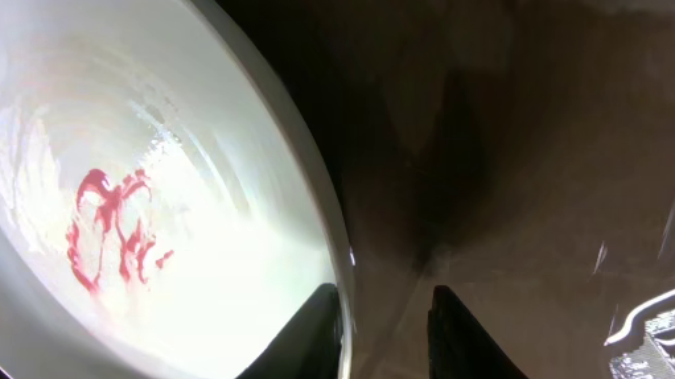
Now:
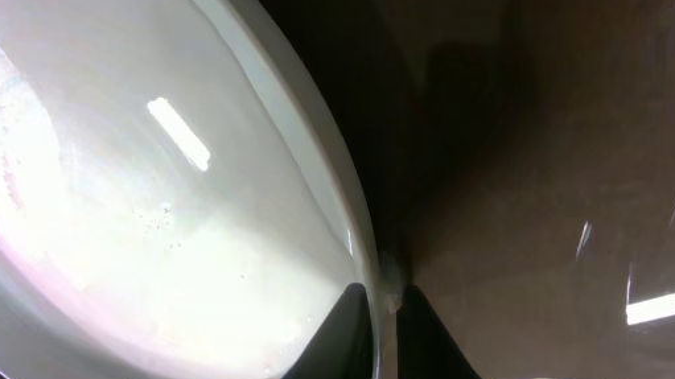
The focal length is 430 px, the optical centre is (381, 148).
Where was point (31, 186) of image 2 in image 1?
[37, 244]
